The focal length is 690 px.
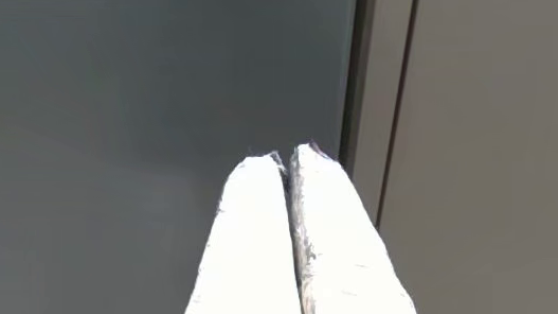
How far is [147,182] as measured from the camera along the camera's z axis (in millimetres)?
250

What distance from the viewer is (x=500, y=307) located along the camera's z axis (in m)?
0.470

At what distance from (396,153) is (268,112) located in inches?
6.13

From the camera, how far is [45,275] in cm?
25.9

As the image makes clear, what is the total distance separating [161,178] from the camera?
251mm

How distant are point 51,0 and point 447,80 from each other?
22.1 centimetres

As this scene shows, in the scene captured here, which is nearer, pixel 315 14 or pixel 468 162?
pixel 315 14

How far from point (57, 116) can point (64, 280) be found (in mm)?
72

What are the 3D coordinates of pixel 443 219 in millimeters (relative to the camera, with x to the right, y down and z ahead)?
(97, 38, 419)

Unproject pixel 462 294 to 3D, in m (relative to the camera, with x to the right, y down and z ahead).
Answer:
(0.120, 0.091, 0.459)

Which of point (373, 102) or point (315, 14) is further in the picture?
point (373, 102)

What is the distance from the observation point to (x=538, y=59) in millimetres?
367

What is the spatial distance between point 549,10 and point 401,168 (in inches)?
4.24

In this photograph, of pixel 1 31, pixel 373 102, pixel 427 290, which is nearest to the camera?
pixel 1 31

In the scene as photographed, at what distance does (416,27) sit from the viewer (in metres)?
0.345

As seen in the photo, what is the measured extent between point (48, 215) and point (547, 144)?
28.0 cm

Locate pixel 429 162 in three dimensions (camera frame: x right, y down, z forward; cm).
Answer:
(8.3, 0.4, 39.4)

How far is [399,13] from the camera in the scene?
0.341 meters

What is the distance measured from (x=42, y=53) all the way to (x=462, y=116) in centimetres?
23.8

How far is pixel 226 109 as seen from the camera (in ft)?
0.799

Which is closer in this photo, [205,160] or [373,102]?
[205,160]

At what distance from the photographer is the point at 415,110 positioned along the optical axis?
14.70 inches

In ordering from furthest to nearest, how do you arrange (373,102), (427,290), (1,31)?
(427,290) > (373,102) > (1,31)
